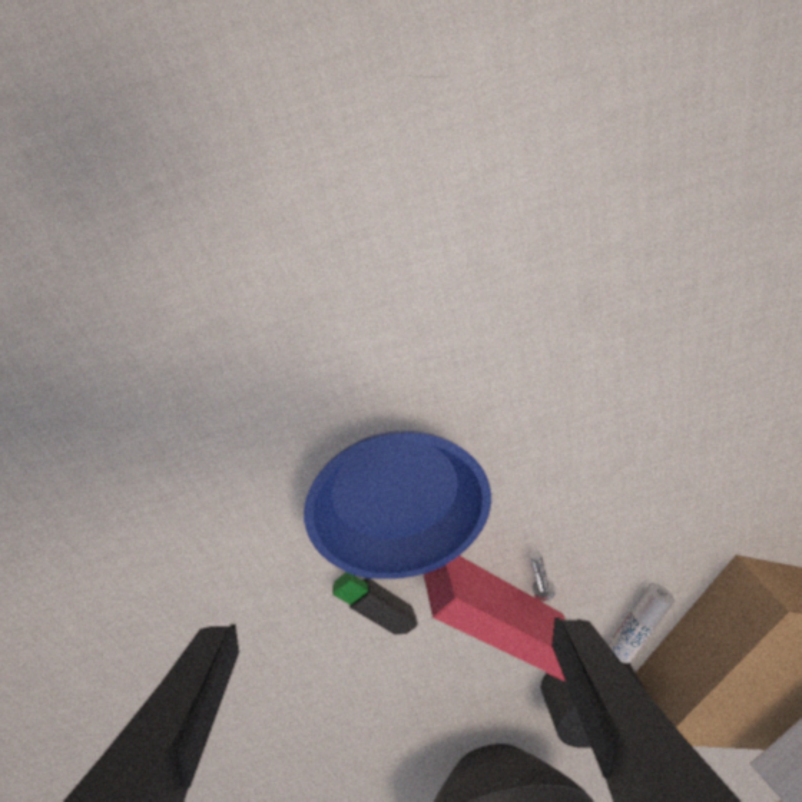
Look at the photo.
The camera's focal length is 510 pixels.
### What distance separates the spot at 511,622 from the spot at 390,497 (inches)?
3.3 in

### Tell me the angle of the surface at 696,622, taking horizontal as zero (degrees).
90°

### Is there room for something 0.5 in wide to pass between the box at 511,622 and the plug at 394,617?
yes

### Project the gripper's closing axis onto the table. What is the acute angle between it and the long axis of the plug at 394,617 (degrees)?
48°

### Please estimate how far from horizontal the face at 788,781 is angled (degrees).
70°

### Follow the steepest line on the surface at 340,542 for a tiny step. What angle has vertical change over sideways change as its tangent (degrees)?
60°

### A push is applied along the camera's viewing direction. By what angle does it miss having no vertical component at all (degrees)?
59°

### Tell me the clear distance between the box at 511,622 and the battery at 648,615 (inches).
1.5 in

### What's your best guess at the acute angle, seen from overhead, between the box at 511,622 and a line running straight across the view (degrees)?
41°

